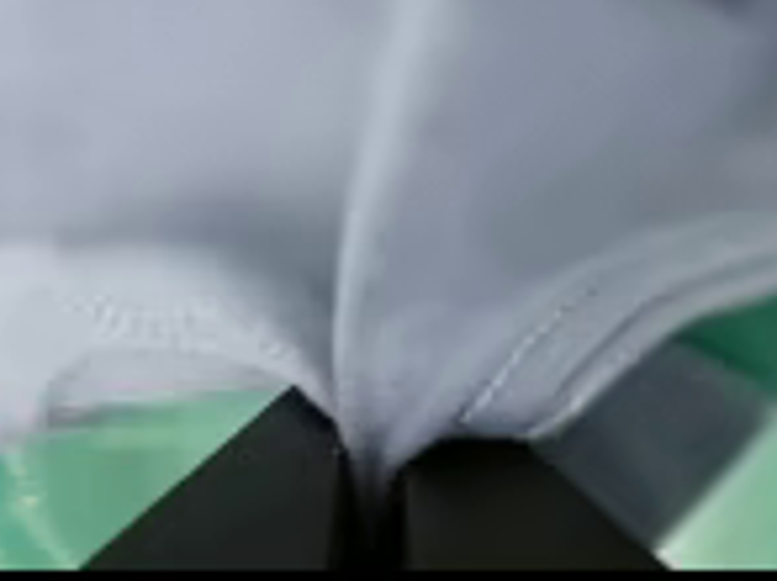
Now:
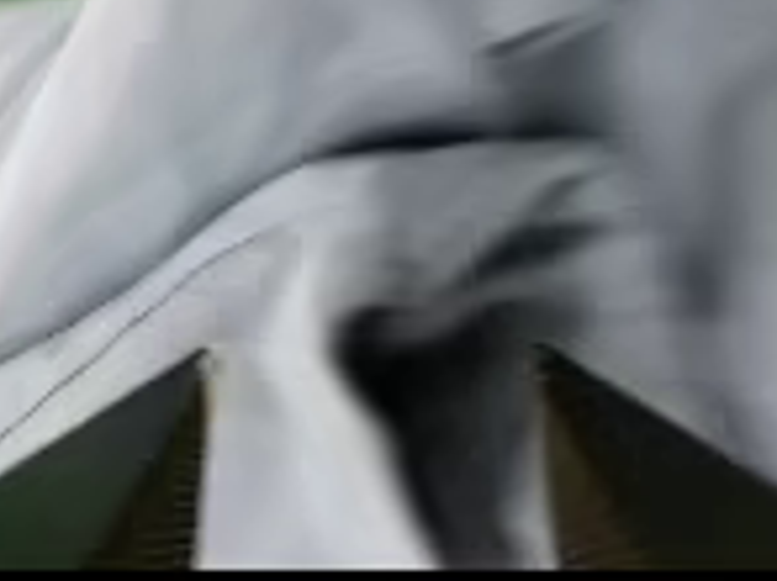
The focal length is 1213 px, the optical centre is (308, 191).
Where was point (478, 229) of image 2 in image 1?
out of view
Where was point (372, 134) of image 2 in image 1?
out of view
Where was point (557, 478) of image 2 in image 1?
on the gripper
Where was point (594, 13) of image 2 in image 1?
out of view
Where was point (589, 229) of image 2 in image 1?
out of view
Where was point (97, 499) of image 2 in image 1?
on the gripper
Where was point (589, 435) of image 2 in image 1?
on the gripper
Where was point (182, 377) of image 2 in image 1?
on the gripper
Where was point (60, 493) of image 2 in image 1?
on the gripper
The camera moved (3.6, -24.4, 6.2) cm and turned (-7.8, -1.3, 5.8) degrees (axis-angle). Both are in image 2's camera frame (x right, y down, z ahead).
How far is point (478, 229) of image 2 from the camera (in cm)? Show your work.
In image 1: out of view, so can't triangulate
Depth by eye ~ 22.7 cm
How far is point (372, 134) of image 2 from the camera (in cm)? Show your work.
In image 1: out of view, so can't triangulate
Depth by eye ~ 24.2 cm
